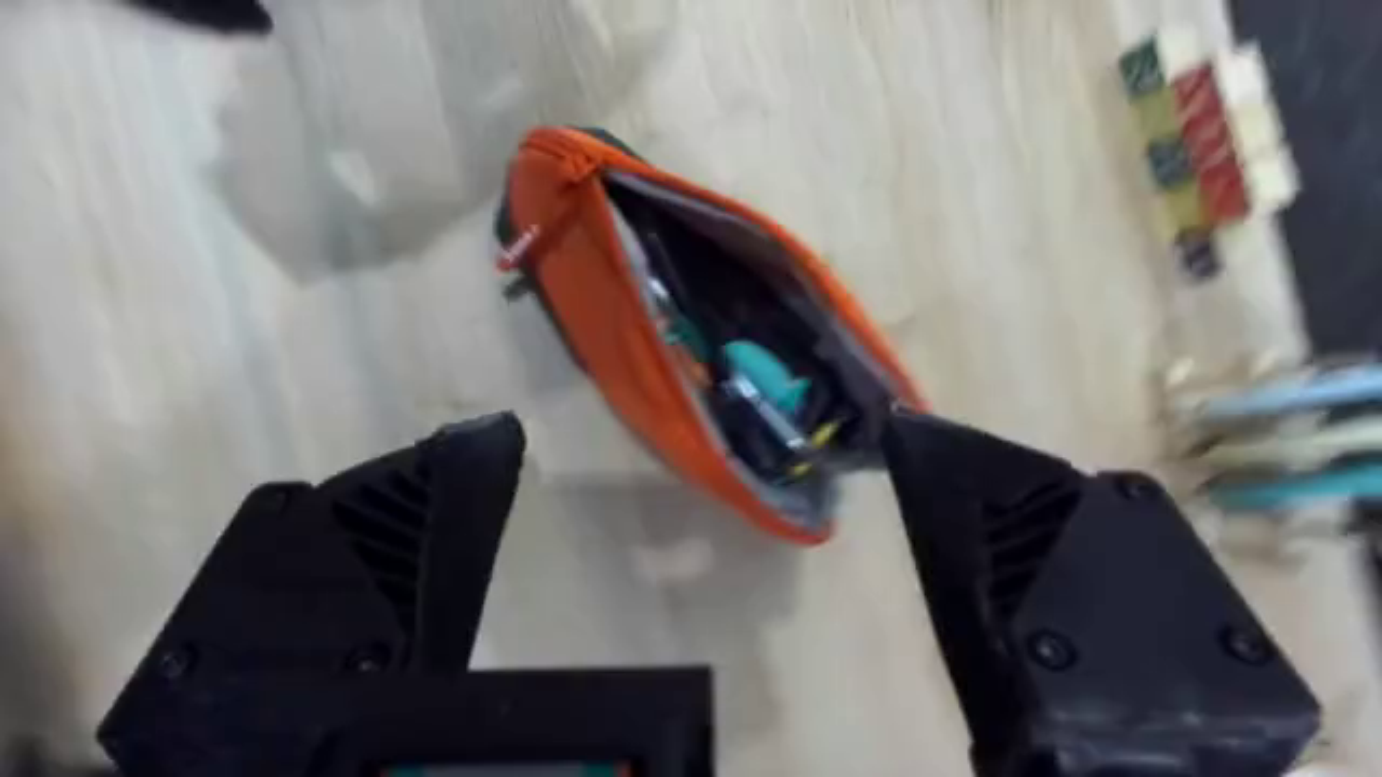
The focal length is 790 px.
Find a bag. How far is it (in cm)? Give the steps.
Position in the image: (722, 337)
Endpoints: (512, 160), (862, 465)
Apparent size = sqrt((862 - 512)^2 + (465 - 160)^2) = 464 px
Actual size ≈ 22.0 cm
Depth = focal length * actual size / apparent size = 790 * 22.0 / 464 = 37.5 cm
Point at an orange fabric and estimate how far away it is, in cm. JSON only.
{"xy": [573, 255], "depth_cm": 33.9}
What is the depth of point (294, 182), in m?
0.370
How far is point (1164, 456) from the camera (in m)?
0.486
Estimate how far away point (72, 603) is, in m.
0.345
